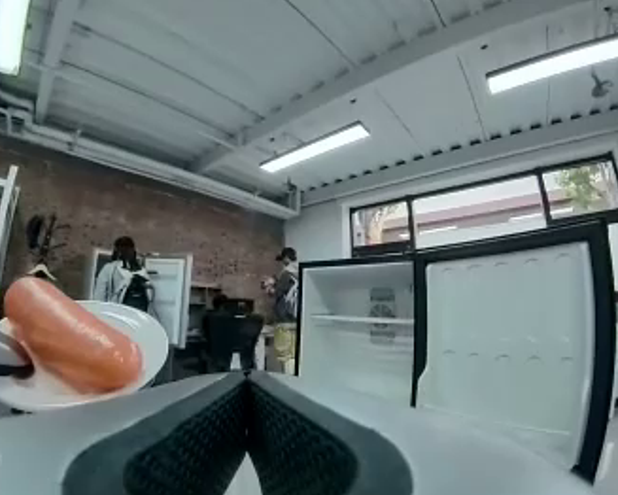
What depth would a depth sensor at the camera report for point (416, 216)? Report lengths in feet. 12.9 feet
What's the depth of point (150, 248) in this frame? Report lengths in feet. 9.3 feet
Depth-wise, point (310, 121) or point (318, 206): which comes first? point (310, 121)
